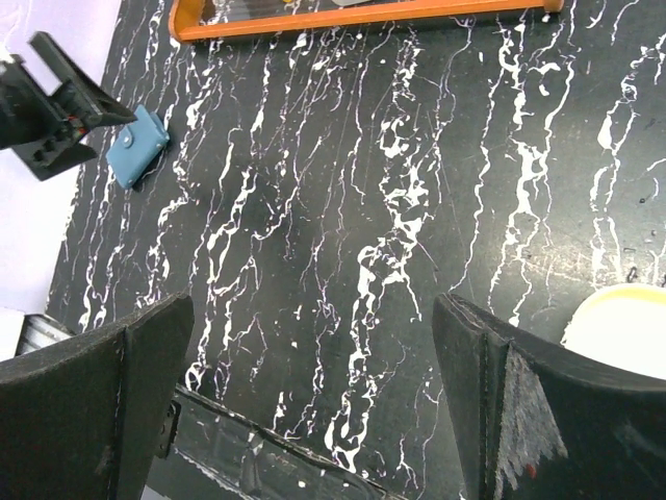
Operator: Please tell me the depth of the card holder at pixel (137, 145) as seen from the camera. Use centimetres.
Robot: Estimated at 59.2 cm.
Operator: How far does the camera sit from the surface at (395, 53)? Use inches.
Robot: Roughly 16.8 in.
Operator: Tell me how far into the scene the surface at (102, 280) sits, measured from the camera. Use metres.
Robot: 0.620 m, roughly.
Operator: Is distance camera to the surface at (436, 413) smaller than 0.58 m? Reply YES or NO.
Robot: YES
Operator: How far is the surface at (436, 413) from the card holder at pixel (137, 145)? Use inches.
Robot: That's roughly 21.0 in.
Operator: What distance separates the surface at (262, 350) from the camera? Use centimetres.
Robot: Approximately 45.5 cm.
